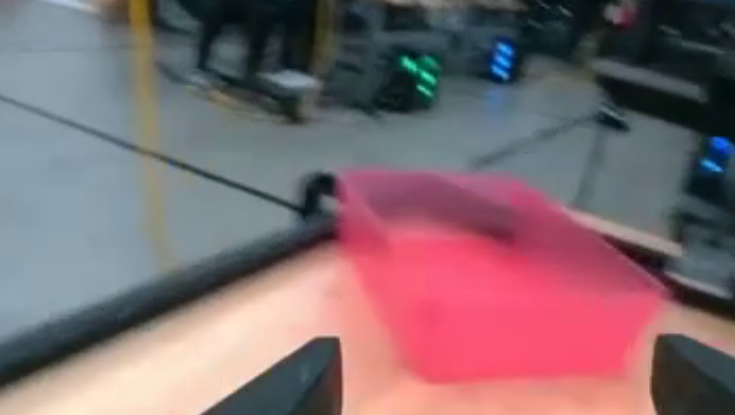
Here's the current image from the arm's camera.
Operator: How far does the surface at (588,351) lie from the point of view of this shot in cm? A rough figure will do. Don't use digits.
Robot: Forty-six centimetres
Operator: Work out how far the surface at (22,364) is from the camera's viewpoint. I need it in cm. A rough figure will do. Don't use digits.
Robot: Forty centimetres
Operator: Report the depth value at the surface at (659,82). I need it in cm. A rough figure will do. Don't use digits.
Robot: One hundred three centimetres
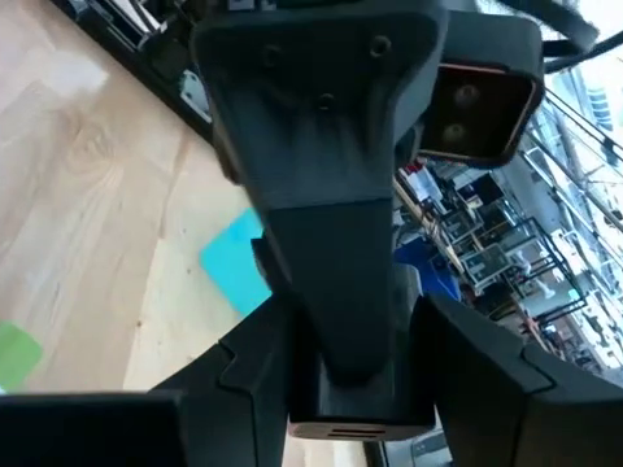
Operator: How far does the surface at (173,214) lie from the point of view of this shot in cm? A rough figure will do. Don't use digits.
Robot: Forty centimetres
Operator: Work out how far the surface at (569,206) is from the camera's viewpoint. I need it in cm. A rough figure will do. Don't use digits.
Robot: Five hundred eight centimetres
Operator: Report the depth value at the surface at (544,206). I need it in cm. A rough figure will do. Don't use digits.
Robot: Five hundred thirty-four centimetres
